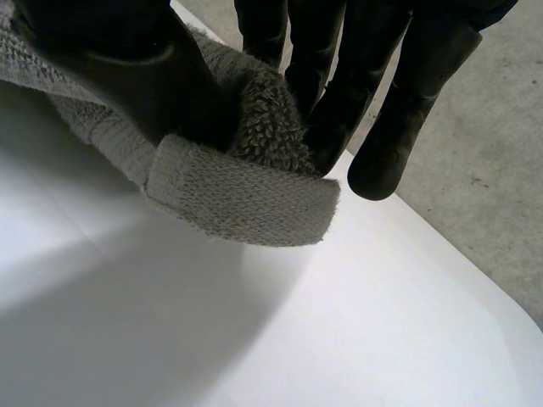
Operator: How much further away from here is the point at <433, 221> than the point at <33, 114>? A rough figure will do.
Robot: ~40 cm
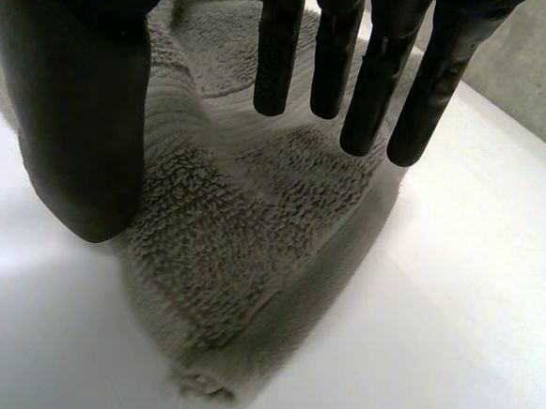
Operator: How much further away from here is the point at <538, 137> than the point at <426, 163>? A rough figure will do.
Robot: ~13 cm
